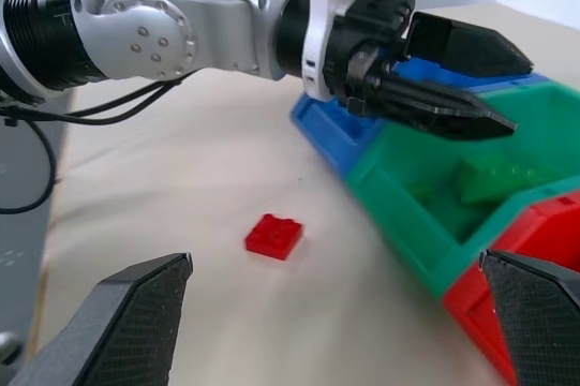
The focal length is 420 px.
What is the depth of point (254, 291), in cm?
27.3
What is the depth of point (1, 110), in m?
0.262
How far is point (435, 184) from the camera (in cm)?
32.9
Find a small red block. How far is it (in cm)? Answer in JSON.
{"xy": [276, 236], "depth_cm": 29.5}
